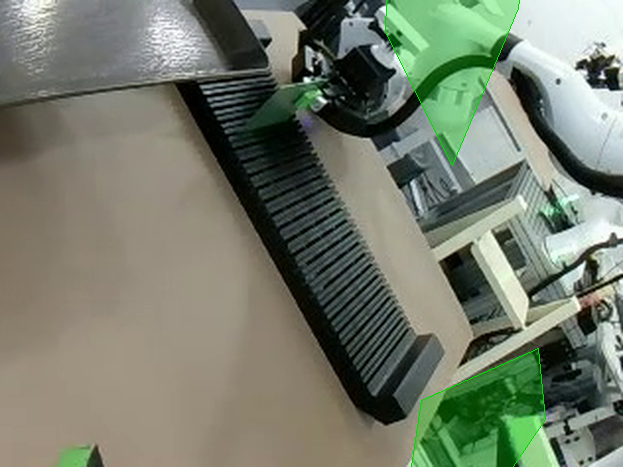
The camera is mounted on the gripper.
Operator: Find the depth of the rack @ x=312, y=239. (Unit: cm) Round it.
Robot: 79 cm
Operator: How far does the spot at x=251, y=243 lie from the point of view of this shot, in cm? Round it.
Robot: 72 cm
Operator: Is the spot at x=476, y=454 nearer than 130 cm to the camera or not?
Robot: no
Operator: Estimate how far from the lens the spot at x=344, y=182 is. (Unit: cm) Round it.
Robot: 97 cm
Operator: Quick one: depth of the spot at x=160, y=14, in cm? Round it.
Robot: 63 cm
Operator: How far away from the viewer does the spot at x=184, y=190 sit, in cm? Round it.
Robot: 67 cm
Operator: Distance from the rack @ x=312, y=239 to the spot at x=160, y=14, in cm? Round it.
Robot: 30 cm
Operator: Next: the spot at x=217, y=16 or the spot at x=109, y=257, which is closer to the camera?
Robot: the spot at x=109, y=257
